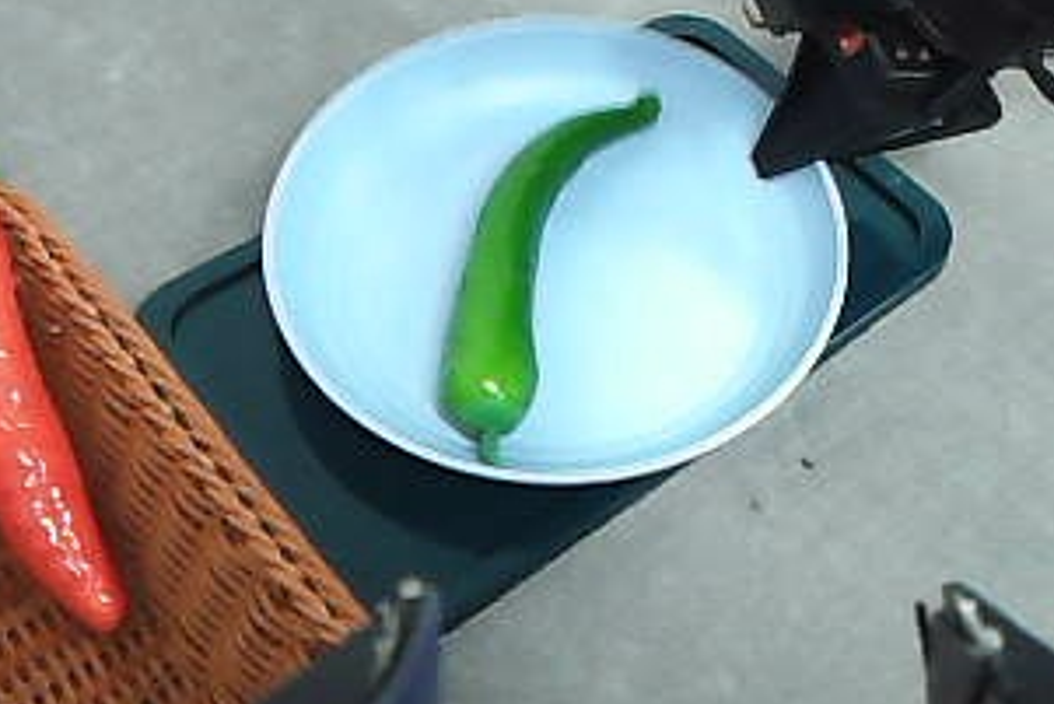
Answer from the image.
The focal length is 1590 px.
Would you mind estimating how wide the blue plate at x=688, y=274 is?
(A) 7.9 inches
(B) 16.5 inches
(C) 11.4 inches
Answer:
(A)
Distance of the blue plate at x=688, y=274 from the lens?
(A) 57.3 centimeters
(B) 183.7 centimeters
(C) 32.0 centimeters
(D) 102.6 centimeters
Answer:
(A)
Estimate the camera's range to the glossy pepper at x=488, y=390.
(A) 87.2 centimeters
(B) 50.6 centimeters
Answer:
(B)
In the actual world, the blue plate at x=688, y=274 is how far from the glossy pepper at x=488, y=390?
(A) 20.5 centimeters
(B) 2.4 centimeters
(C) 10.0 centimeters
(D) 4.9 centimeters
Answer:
(C)
